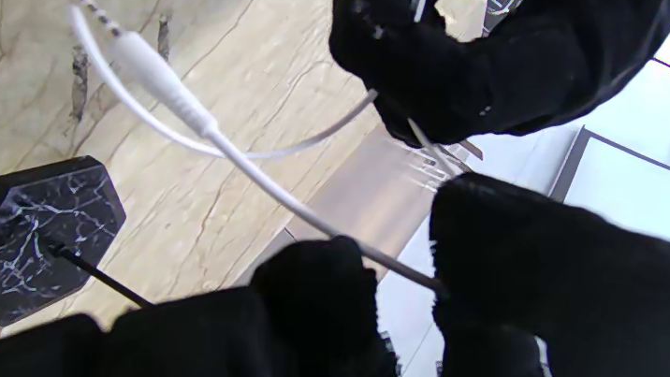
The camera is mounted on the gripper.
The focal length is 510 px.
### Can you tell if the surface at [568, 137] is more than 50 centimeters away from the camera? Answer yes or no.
yes

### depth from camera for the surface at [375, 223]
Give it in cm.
The camera is 72.8 centimeters from the surface at [375, 223].

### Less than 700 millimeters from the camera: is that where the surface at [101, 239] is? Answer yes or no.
yes

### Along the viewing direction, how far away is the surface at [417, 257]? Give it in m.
It's roughly 0.715 meters from the lens.

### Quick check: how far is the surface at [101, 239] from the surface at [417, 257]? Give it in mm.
Estimated: 489 millimeters.

